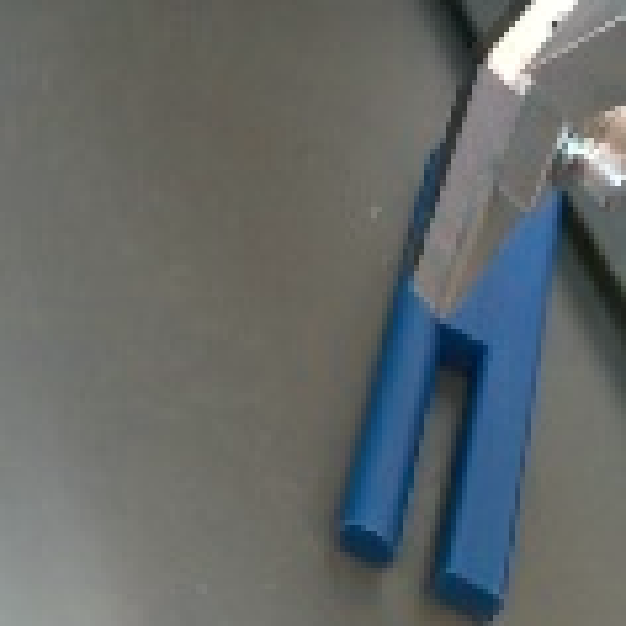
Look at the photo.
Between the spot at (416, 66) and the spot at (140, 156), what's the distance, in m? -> Between the spot at (416, 66) and the spot at (140, 156), the distance is 0.100 m.
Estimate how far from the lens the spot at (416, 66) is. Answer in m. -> The spot at (416, 66) sits 0.291 m from the camera.
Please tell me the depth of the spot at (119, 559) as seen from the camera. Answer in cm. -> The distance between the lens and the spot at (119, 559) is 20.4 cm.
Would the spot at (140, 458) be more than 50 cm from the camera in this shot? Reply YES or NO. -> NO
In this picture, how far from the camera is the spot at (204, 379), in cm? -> The camera is separated from the spot at (204, 379) by 22.8 cm.
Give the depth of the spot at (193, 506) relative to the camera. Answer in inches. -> The estimated depth of the spot at (193, 506) from the camera is 8.4 in.
